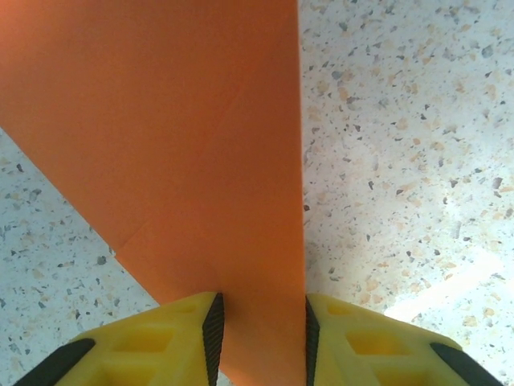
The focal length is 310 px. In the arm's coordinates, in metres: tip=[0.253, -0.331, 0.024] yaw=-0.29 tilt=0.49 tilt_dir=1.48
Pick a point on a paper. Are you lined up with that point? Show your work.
Paper: pixel (177, 137)
Where the gripper would land: (262, 302)
Offset right in the picture ~ -0.028 m
Offset up in the picture ~ 0.052 m
Picture right, in the arm's axes = (cos(yaw), sin(yaw)) = (cos(-0.29), sin(-0.29)) = (0.958, -0.286)
Picture up, in the arm's axes = (-sin(yaw), cos(yaw)) = (0.286, 0.958)
Move = offset right * picture right + offset up * picture up = -0.028 * (0.958, -0.286) + 0.052 * (0.286, 0.958) = (-0.012, 0.058) m
Goal = tip + move = (0.253, -0.331) + (-0.012, 0.058) = (0.241, -0.273) m
Length of the move = sqrt((-0.012)**2 + 0.058**2) = 0.059 m
Lined up (within 0.02 m)? 0.059 >= 0.02, so no
